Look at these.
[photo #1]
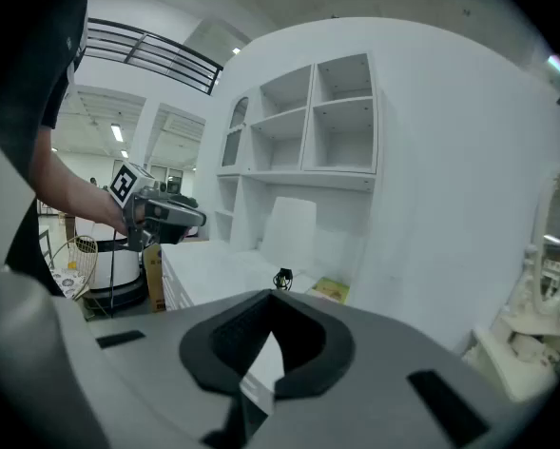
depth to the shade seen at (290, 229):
35 cm
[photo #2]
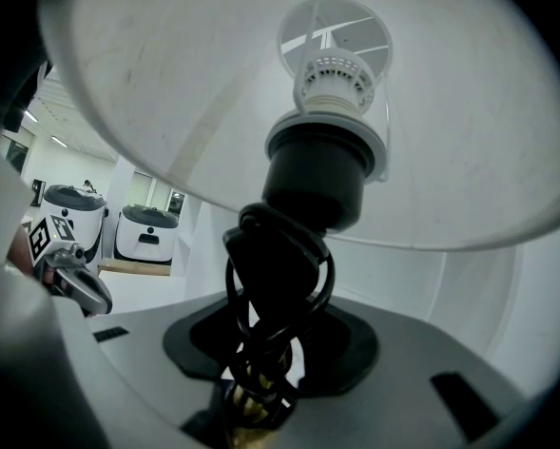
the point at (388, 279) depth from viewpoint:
31 cm
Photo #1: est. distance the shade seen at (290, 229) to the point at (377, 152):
40 cm
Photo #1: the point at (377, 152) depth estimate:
40 cm
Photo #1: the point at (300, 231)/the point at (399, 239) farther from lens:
The point at (399, 239)
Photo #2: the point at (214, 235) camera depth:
53 cm
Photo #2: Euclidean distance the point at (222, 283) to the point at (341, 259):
50 cm
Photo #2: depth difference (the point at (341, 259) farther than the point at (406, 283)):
13 cm
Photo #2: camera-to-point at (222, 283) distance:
59 cm
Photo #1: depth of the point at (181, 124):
223 cm
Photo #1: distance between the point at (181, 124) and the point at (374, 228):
360 cm
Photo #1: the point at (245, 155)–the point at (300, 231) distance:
68 cm
